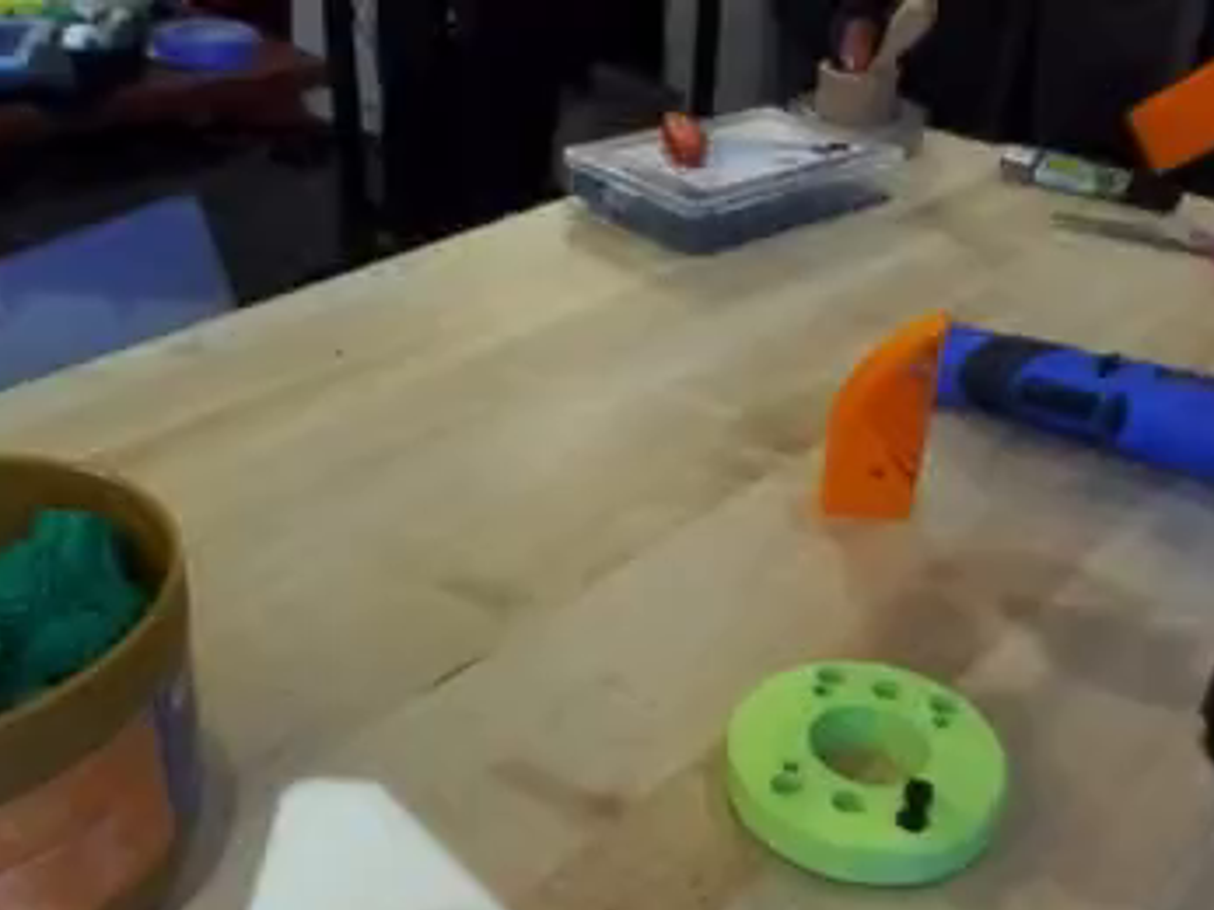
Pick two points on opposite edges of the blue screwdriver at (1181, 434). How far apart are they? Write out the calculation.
Real span ≈ 4.3 cm
Opposite edges: (1174, 469), (1194, 373)
Span in pixels = sqrt((1194 - 1174)^2 + (469 - 373)^2) = 98 px
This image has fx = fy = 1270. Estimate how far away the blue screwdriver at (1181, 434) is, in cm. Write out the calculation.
Distance from the camera = focal length * real span / span in pixels = 1270 * 4.3 / 98 = 55.7 cm
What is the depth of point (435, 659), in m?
0.46
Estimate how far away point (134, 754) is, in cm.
31.9
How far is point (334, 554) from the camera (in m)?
0.51
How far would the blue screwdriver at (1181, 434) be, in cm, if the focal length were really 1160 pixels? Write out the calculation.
Distance from the camera = focal length * real span / span in pixels = 1160 * 4.3 / 98 = 50.9 cm
